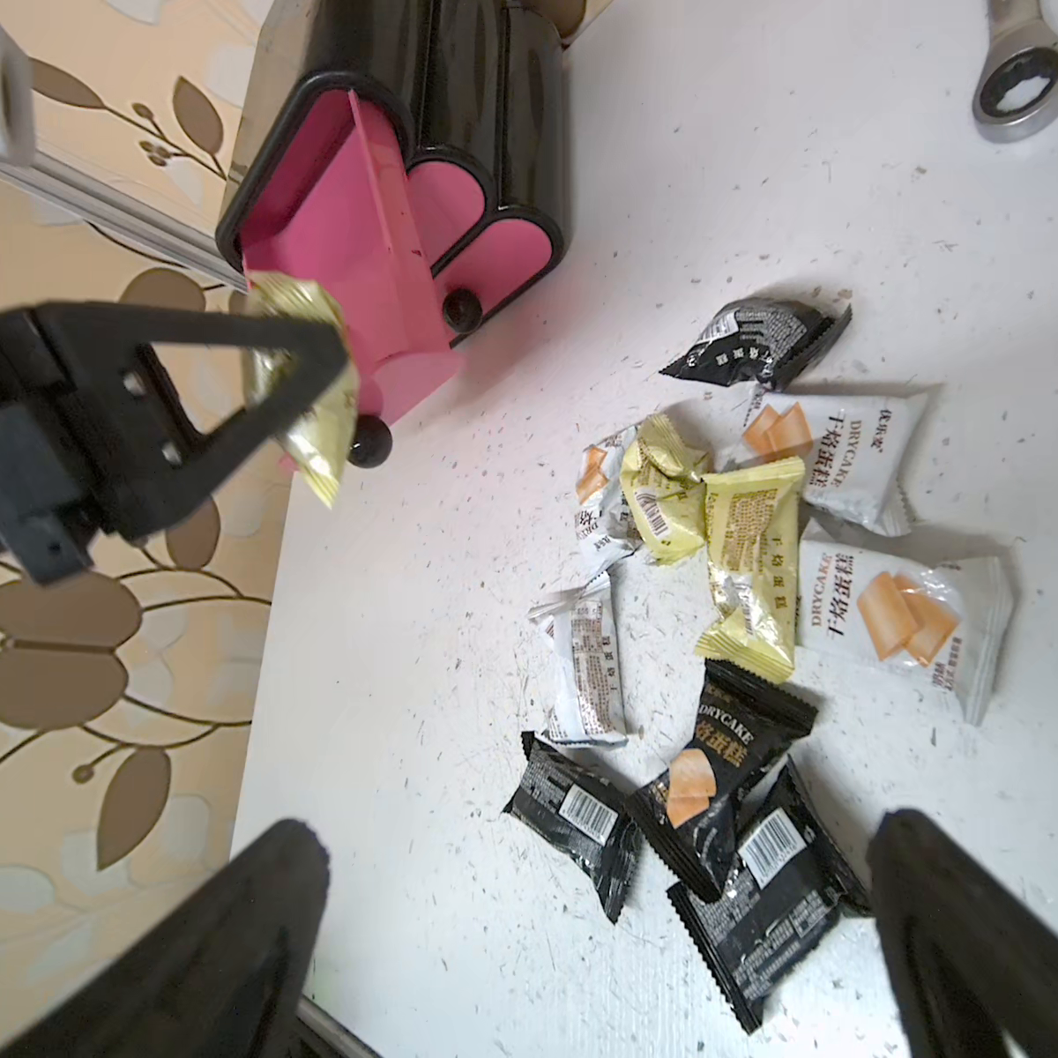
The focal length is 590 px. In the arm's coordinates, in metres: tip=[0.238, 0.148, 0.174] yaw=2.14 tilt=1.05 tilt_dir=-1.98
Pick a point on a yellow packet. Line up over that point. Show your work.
Yellow packet: pixel (750, 497)
Where the gripper would land: (925, 798)
Error right in the picture ≈ -0.042 m
Error up in the picture ≈ 0.111 m
Picture right, in the arm's axes = (cos(yaw), sin(yaw)) = (cos(2.14), sin(2.14)) = (-0.539, 0.842)
Picture up, in the arm's axes = (-sin(yaw), cos(yaw)) = (-0.842, -0.539)
Move = error right × picture right + error up × picture up = -0.042 × (-0.539, 0.842) + 0.111 × (-0.842, -0.539) = (-0.071, -0.095) m
Target = tip + move = (0.238, 0.148) + (-0.071, -0.095) = (0.167, 0.053) m
Length of the move = √((-0.071)² + (-0.095)²) = 0.119 m
Lined up before the move (within 0.02 m)? 0.119 ≥ 0.02, so no
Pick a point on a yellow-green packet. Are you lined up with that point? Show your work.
Yellow-green packet: pixel (662, 468)
Where the gripper would land: (925, 798)
Error right in the picture ≈ -0.090 m
Error up in the picture ≈ 0.140 m
Picture right, in the arm's axes = (cos(yaw), sin(yaw)) = (cos(2.14), sin(2.14)) = (-0.539, 0.842)
Picture up, in the arm's axes = (-sin(yaw), cos(yaw)) = (-0.842, -0.539)
Move = error right × picture right + error up × picture up = -0.090 × (-0.539, 0.842) + 0.140 × (-0.842, -0.539) = (-0.069, -0.151) m
Target = tip + move = (0.238, 0.148) + (-0.069, -0.151) = (0.169, -0.003) m
Length of the move = √((-0.069)² + (-0.151)²) = 0.166 m
Lined up (within 0.02 m)? 0.166 ≥ 0.02, so no
